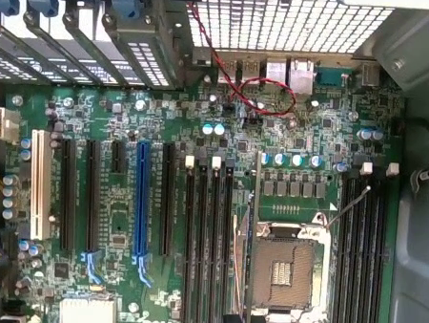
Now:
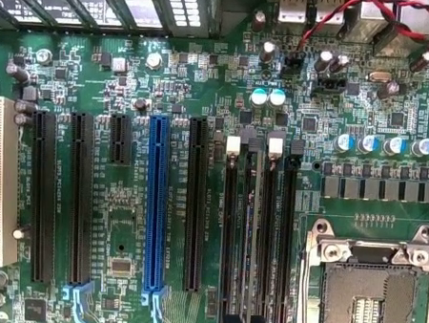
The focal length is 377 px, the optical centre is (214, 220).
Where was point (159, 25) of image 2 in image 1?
[142, 83]
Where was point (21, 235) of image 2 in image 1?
[54, 219]
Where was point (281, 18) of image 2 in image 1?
[220, 80]
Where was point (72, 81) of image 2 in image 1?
[87, 118]
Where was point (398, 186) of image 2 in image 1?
[299, 187]
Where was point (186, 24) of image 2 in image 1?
[159, 83]
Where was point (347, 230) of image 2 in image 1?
[268, 216]
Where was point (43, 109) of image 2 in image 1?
[67, 137]
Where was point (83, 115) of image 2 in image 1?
[94, 141]
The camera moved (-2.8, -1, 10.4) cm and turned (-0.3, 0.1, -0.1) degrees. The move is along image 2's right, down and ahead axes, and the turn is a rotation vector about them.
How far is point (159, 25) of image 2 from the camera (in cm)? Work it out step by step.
Same point in image 1: (142, 83)
Lens distortion: small
Corrected for the turn = (142, 83) rotated by (0.3, -0.1, 0.1) degrees = (141, 81)
Parallax in y = 81 - 25 = 56 px
Pixels from centre = 81 - 220 = -139 px
Depth = (focal length · move down - pixels from centre · move ahead) / parallax = (377 · (-1) - (-139) · 10.4) / 56 = (-377 - (-1445.6)) / 56 = 1068.6 / 56 = 19.1 cm
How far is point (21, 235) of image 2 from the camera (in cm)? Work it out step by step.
Same point in image 1: (54, 219)
Lens distortion: small
Corrected for the turn = (54, 219) rotated by (0.3, -0.1, 0.1) degrees = (53, 217)
Parallax in x = 53 - 21 = 32 px
Pixels from centre = 53 - 214 = -161 px
Depth = (focal length · move right - pixels from centre · move ahead) / parallax = (377 · (-2.8) - (-161) · 10.4) / 32 = (-1055.6 - (-1674.4)) / 32 = 618.8 / 32 = 19.3 cm
